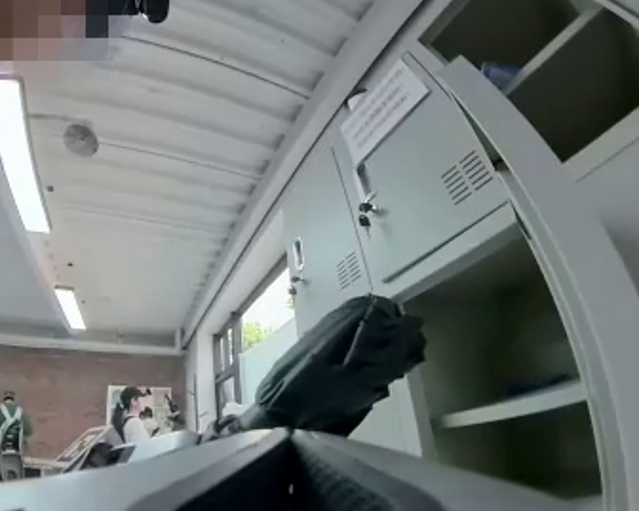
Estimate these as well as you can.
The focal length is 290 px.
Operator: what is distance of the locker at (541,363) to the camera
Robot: roughly 53.5 centimeters
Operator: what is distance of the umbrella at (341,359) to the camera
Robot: roughly 19.7 centimeters
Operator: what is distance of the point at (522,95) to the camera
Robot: roughly 41.4 centimeters
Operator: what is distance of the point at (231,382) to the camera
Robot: roughly 343.4 centimeters
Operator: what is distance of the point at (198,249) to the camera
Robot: roughly 288.5 centimeters
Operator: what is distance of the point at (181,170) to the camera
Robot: roughly 203.5 centimeters
